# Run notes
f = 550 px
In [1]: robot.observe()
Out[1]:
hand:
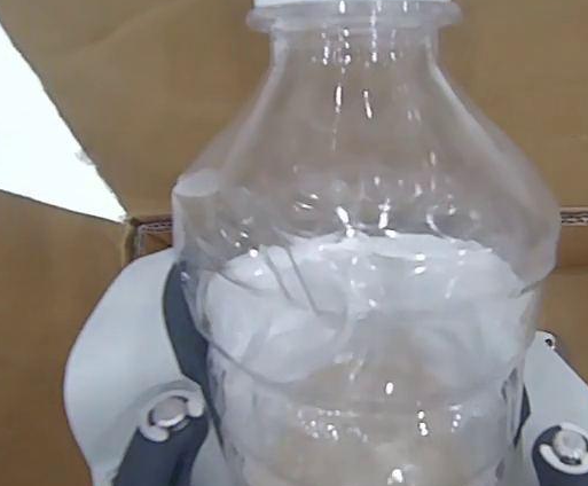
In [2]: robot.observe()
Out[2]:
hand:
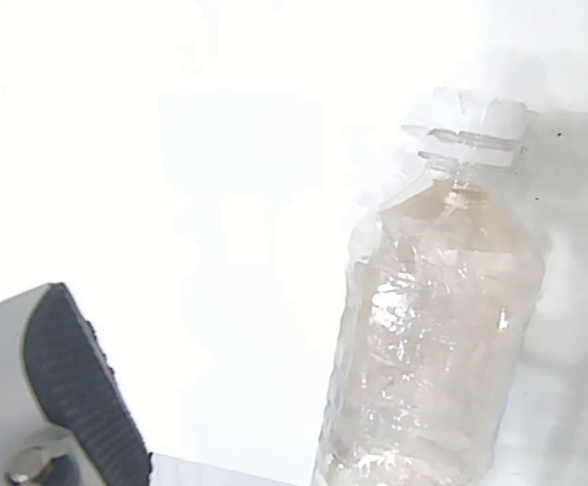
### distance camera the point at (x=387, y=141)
That's 0.216 m.

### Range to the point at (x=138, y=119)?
Close to 0.252 m.

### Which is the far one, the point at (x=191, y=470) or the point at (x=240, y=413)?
The point at (x=191, y=470) is the farther one.

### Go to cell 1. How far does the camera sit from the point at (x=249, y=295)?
Approximately 0.099 m.

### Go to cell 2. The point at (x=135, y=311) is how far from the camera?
About 0.279 m.

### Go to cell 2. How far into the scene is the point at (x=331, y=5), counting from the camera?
Its depth is about 0.212 m.

